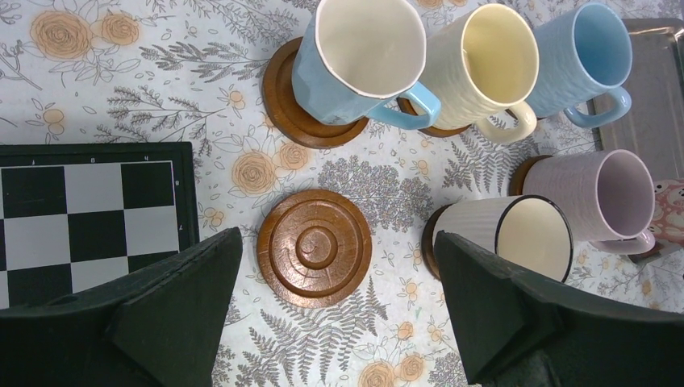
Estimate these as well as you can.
How deep is the orange-brown coaster at x=314, y=246 relative to the fingertips, in the gripper's pointing direction?
A: 0.314 m
B: 0.170 m
C: 0.580 m
D: 0.092 m
D
How far forward, along the gripper's axis, is the chequered board at x=93, y=221 from the tips of the jaws?
A: 0.130 m
B: 0.067 m
B
Sideways distance, fingertips to the orange-brown coaster at x=314, y=246?
A: 0.025 m to the right
B: 0.025 m to the left
B
Please say if the chequered board at x=93, y=221 is on the left or right of the tool.
A: right
B: left
B
how far left-right is the pink cup at x=597, y=176 relative to the hand
A: 0.248 m to the right
B: 0.248 m to the left
A
Robot self-check: advance 0.06 m in gripper direction; still short of the pink cup at x=597, y=176?
A: No
B: Yes
B
